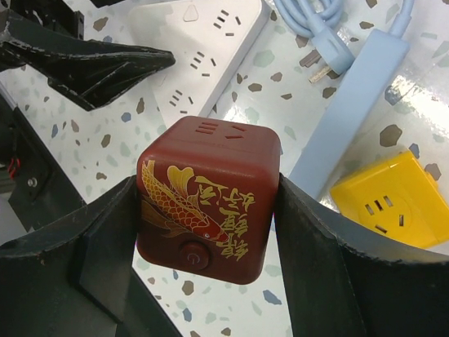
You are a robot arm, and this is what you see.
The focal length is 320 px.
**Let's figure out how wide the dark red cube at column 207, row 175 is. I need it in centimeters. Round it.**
approx. 5 cm

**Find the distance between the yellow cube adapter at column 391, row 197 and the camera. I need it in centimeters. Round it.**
approx. 21 cm

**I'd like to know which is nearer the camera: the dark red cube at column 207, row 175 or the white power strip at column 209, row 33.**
the dark red cube

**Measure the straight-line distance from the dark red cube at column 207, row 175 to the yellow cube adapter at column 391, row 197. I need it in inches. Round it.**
approx. 6 in

